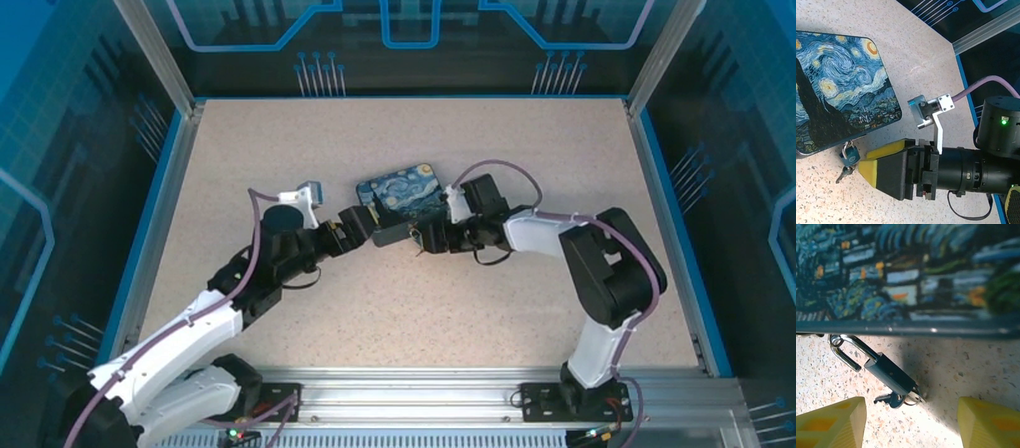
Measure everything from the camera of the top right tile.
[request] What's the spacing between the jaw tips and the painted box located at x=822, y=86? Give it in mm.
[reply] 174
